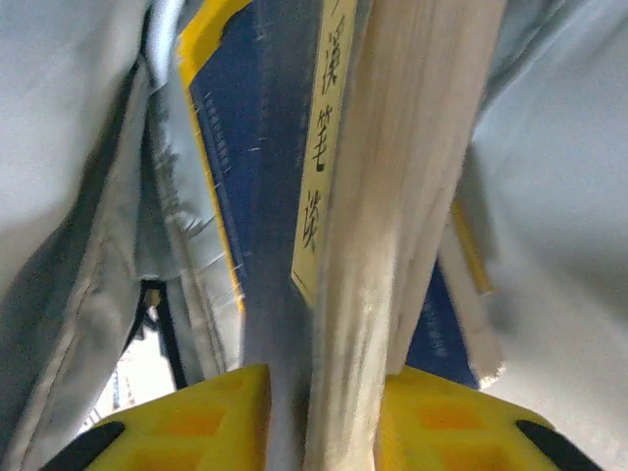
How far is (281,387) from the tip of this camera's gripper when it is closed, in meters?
0.010

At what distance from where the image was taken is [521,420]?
2.48 inches

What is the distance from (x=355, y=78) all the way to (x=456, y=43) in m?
0.018

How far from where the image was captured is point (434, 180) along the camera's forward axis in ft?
0.220

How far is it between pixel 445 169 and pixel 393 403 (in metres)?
0.044

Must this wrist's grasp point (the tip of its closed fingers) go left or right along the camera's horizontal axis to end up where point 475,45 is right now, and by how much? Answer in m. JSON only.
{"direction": "right", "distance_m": 0.026}

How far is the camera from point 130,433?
6.2 cm

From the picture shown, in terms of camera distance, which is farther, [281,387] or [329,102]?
[281,387]

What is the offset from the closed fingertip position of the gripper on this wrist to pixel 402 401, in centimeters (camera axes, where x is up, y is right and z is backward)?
(0.5, 1.5, 2.3)

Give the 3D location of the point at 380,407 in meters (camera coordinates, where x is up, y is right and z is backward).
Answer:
(-0.033, 0.012, -0.073)

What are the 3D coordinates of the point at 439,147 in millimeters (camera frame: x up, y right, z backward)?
(15, 22, -66)

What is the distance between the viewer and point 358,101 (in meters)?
0.062

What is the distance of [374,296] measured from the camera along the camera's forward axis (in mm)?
67

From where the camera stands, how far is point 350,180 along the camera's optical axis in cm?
6.5

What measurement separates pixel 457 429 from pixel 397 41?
0.218ft

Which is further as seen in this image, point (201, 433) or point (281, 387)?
point (281, 387)

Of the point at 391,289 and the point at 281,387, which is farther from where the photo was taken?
the point at 281,387

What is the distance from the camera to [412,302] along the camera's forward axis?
0.073 meters

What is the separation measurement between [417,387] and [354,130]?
5.1 cm

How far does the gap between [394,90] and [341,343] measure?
0.043 metres

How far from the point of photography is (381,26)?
0.197ft

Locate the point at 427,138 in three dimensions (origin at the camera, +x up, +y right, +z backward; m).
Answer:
(0.016, 0.019, -0.065)

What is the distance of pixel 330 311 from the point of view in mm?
67
